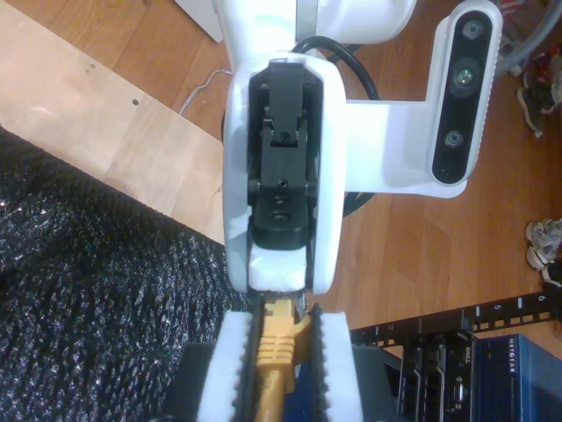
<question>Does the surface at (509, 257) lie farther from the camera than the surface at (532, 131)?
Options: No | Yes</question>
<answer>No</answer>
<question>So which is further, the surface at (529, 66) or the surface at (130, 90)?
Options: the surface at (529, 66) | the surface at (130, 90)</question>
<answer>the surface at (529, 66)</answer>
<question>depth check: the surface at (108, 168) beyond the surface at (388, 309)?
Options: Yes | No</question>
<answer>No</answer>
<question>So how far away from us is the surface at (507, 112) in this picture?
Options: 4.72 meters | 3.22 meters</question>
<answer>3.22 meters</answer>
